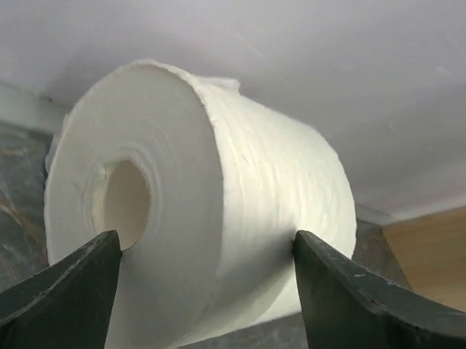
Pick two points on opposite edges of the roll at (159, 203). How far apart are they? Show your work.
Real span ≈ 13.1 cm
Endpoints: (46, 237), (334, 152)
Apparent span = sqrt((334 - 46)^2 + (237 - 152)^2) = 300 px
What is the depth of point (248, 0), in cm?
17.8
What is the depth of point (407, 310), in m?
0.076
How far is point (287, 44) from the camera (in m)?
0.211
